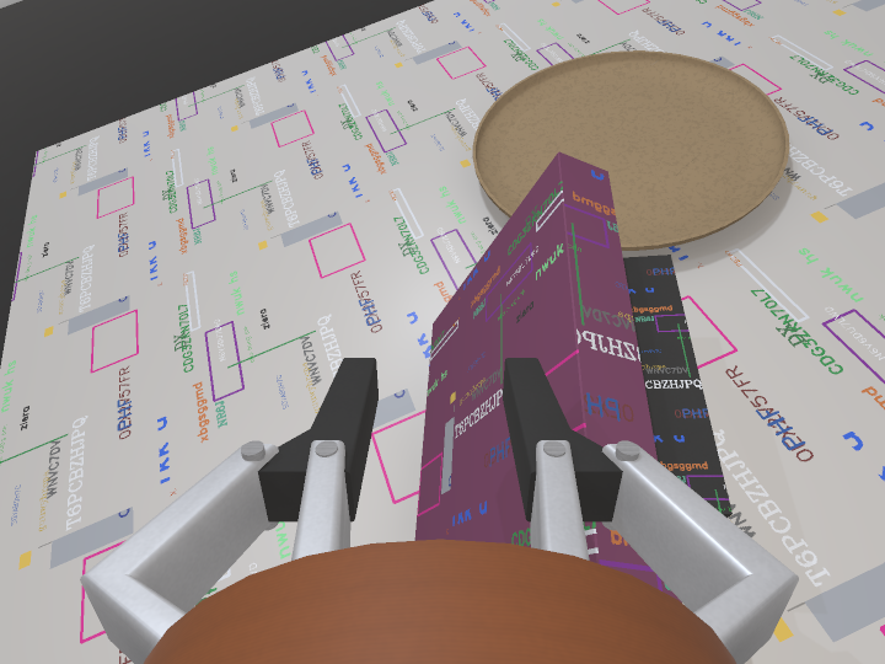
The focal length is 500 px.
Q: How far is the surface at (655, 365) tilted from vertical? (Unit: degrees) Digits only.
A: 90
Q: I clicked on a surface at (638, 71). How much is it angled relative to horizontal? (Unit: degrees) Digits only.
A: 20
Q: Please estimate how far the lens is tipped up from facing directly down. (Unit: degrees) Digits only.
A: 34
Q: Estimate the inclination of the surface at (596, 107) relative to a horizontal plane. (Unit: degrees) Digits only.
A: 0
